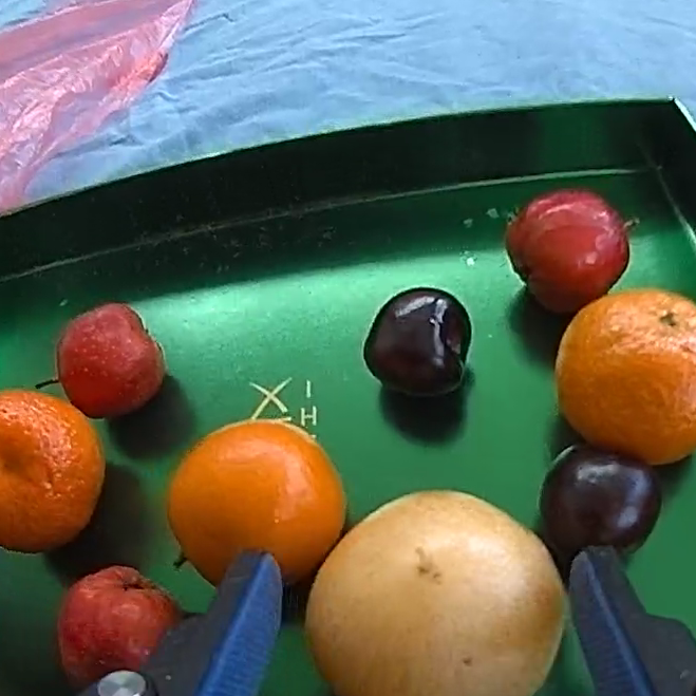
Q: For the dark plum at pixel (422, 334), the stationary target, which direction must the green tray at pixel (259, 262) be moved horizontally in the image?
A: right
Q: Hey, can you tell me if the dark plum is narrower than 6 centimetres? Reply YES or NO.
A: YES
